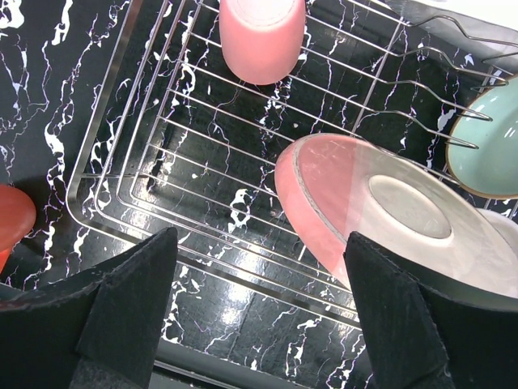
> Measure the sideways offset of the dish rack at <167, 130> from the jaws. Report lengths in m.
left by 0.10
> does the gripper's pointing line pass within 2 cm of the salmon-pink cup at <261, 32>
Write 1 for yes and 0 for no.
0
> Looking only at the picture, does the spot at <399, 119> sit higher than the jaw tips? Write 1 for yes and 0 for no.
1
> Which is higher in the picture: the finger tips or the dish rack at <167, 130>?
the dish rack at <167, 130>
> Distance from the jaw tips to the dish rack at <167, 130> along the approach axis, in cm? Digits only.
20
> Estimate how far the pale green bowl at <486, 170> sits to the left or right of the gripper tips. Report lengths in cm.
right by 21
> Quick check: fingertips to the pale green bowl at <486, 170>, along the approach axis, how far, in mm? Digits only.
123
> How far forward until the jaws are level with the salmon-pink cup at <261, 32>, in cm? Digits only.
15
